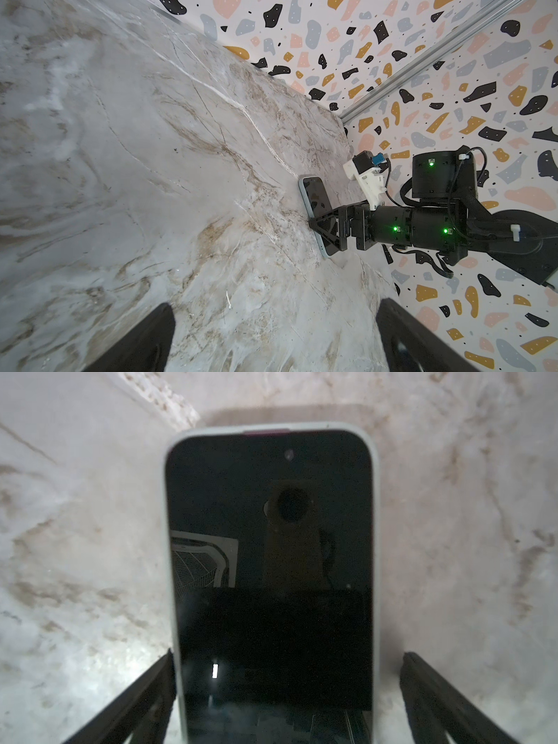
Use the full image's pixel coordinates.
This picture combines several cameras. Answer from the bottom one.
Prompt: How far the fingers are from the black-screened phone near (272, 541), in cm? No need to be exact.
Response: The black-screened phone near (272, 541) lies roughly 5 centimetres from the fingertips.

